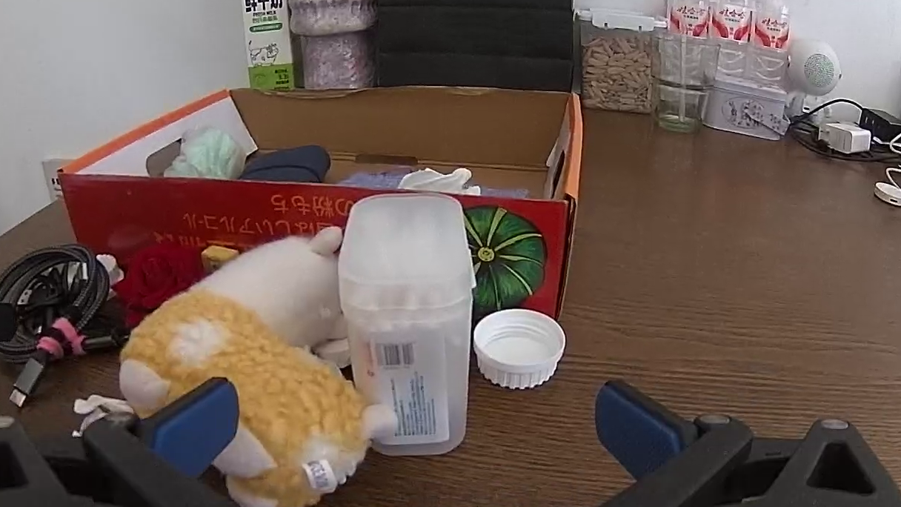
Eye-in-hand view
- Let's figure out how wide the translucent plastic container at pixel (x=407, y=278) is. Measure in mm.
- Looks like 39 mm.
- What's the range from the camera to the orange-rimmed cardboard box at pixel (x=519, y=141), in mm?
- Roughly 456 mm from the viewpoint.
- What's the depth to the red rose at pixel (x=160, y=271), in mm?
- Approximately 276 mm.
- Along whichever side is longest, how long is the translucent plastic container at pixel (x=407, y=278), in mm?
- It's about 97 mm long.
